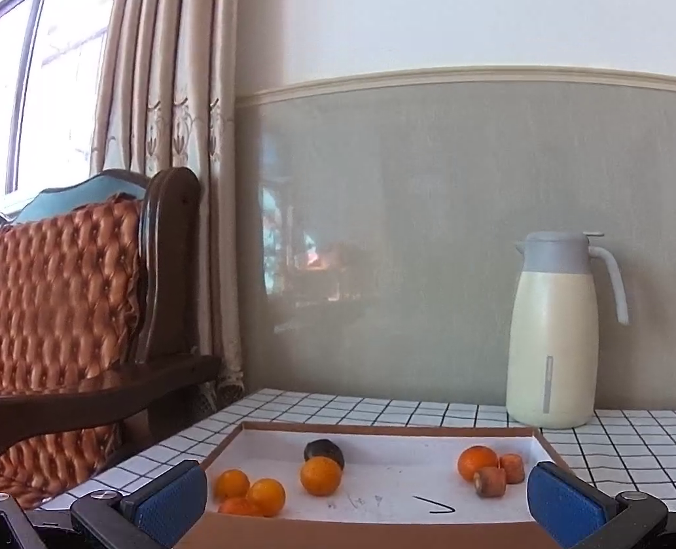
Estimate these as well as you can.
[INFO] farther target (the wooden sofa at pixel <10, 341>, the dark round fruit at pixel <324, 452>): wooden sofa
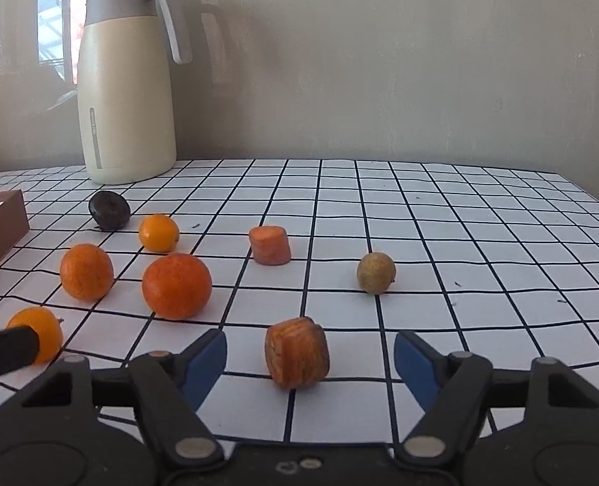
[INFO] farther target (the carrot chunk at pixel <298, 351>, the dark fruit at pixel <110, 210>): dark fruit
